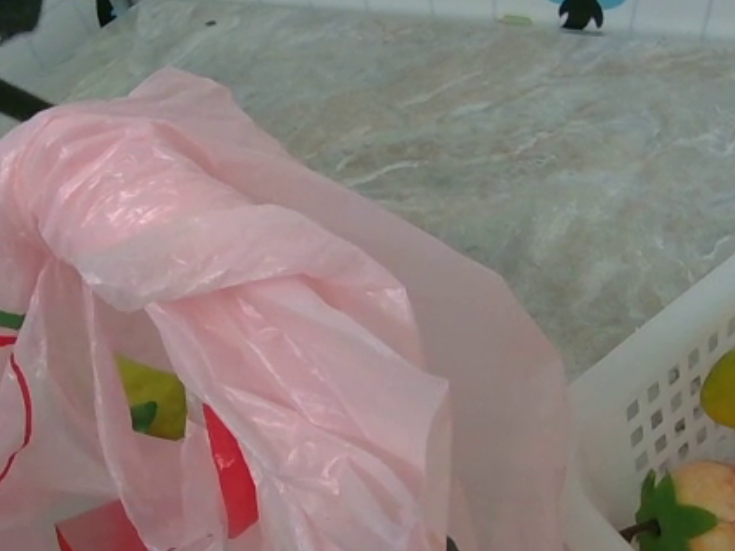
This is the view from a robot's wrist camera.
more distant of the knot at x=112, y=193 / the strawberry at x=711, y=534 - the strawberry
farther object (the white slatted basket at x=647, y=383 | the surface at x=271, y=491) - the white slatted basket at x=647, y=383
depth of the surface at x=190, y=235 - 11.1 centimeters
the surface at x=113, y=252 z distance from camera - 11.9 centimeters
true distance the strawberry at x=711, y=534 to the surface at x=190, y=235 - 19.9 centimeters
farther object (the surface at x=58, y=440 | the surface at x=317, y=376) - the surface at x=58, y=440
